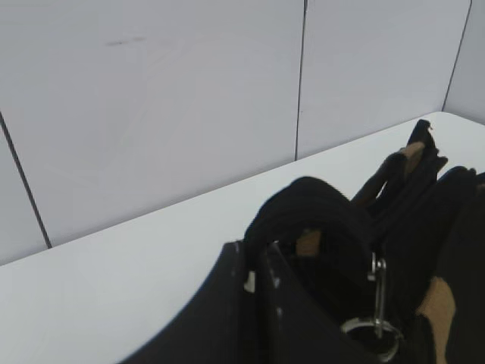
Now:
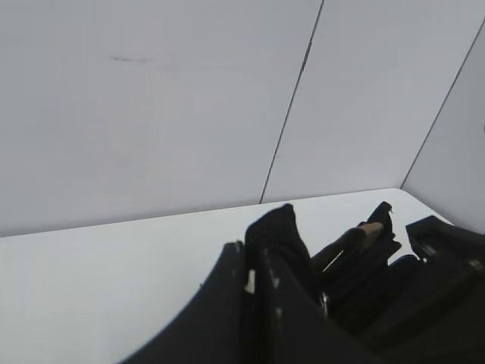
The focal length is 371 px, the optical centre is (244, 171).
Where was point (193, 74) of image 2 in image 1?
[194, 42]
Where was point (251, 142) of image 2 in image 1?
[271, 98]
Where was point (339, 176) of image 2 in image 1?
[372, 113]
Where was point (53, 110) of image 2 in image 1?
[67, 113]
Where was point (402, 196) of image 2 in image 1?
[444, 117]
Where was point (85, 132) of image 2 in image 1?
[104, 128]
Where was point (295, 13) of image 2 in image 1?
out of view
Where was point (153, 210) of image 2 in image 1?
[191, 190]
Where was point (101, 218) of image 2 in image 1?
[144, 209]
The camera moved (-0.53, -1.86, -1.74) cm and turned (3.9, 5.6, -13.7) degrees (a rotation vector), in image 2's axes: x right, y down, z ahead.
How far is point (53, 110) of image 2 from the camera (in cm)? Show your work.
Same point in image 1: (67, 113)
Lens distortion: small
Without the rotation = (67, 113) rotated by (-3.9, -5.6, 13.7) degrees = (40, 90)
Disparity in y = 90 − 110 = -20 px
Pixels from centre = 90 − 171 = -81 px
Depth = (focal length × move down − pixels from centre × move ahead) ÷ disparity = (371 × (-1.86) − (-81) × (-1.74)) ÷ (-20) = (-690.06 − 140.94) ÷ (-20) = -831 ÷ (-20) = 41.5 cm
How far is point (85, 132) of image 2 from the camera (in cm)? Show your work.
Same point in image 1: (104, 128)
Lens distortion: small
Without the rotation = (104, 128) rotated by (-3.9, -5.6, 13.7) degrees = (75, 115)
Disparity in y = 115 − 132 = -17 px
Pixels from centre = 115 − 171 = -56 px
Depth = (focal length × move down − pixels from centre × move ahead) ÷ disparity = (371 × (-1.86) − (-56) × (-1.74)) ÷ (-17) = (-690.06 − 97.44) ÷ (-17) = -787.5 ÷ (-17) = 46.3 cm
